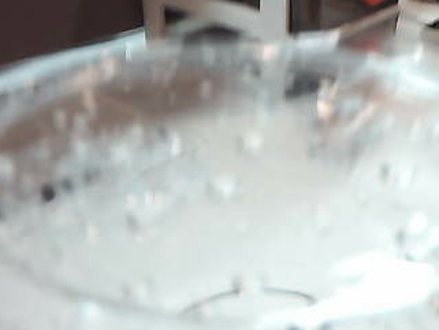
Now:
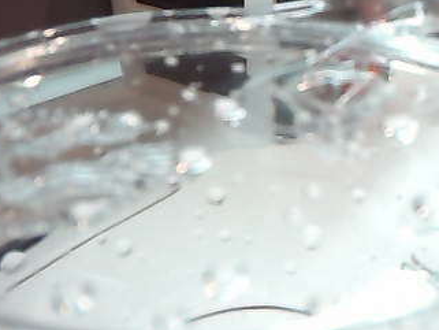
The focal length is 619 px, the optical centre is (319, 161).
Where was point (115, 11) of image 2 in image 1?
out of view
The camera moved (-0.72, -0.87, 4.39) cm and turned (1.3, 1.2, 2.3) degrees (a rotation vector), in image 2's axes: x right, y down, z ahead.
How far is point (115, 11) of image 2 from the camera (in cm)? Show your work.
In image 1: out of view, so can't triangulate
Depth ≈ 42.8 cm
